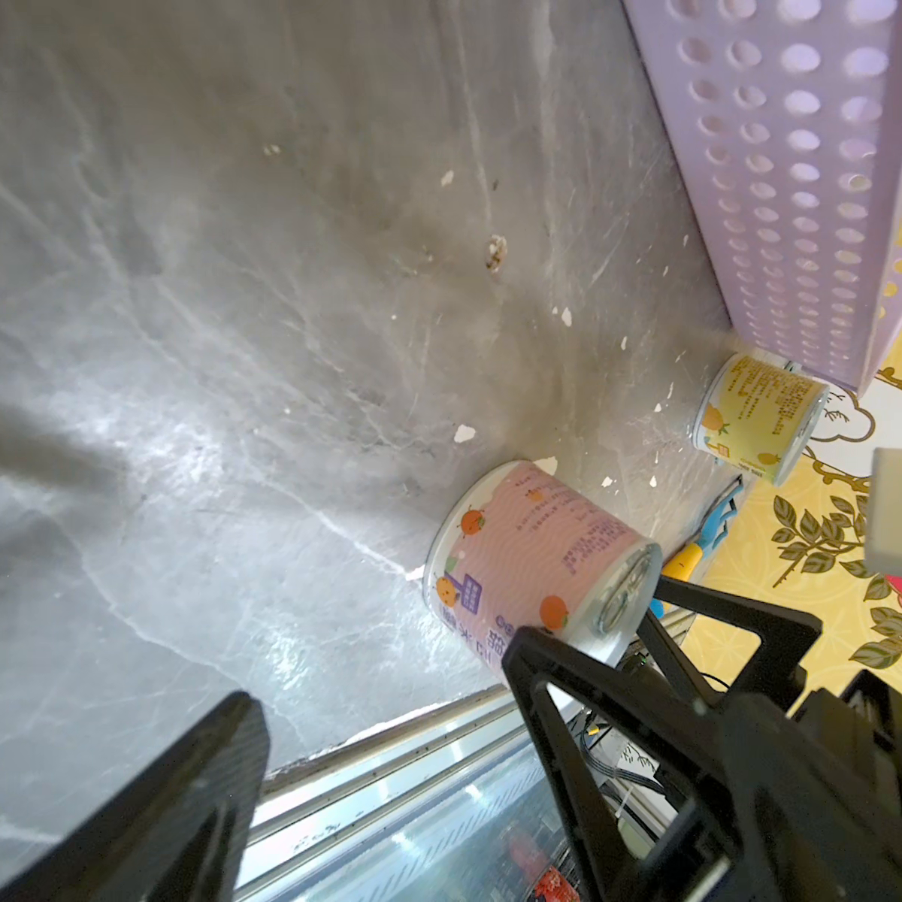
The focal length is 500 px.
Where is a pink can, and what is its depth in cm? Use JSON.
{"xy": [537, 558], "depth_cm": 17.3}
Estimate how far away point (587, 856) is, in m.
0.134
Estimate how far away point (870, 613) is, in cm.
65.0
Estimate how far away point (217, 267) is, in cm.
10.1
